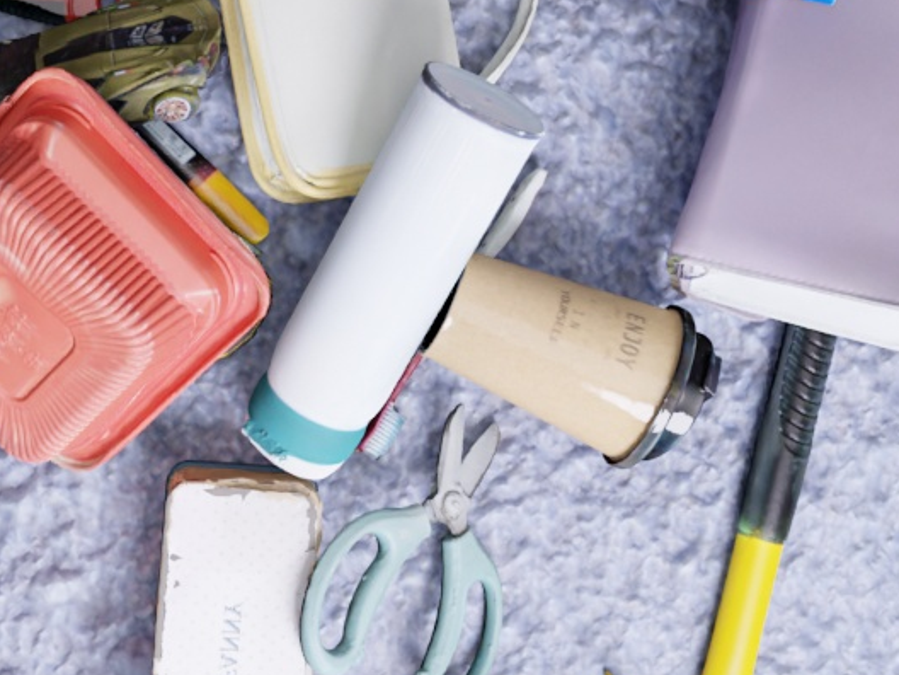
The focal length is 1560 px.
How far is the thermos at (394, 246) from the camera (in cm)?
79.5
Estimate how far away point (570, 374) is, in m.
0.778
